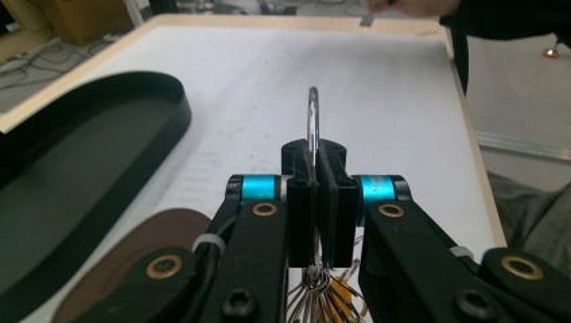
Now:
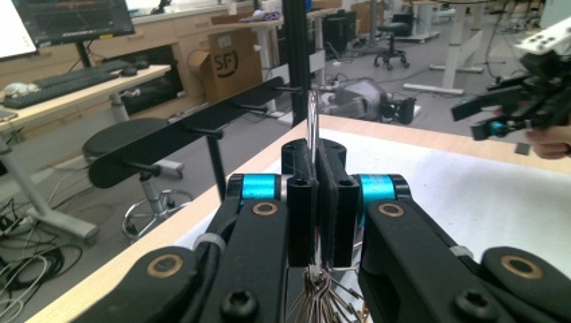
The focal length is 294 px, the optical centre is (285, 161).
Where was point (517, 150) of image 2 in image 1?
[362, 22]
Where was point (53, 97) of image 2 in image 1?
out of view
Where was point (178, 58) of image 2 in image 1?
out of view
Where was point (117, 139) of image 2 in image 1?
out of view
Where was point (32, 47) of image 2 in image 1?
out of view
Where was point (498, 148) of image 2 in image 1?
[346, 24]
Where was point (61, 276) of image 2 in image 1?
out of view
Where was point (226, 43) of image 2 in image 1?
out of view
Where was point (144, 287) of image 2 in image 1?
on the gripper
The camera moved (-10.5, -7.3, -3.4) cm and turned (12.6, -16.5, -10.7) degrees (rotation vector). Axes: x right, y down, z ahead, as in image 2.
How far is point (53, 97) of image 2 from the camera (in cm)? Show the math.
Same point in image 1: out of view, so can't triangulate
Estimated depth ≈ 119.0 cm
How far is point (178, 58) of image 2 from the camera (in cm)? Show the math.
Same point in image 1: out of view, so can't triangulate
Estimated depth ≈ 258.5 cm
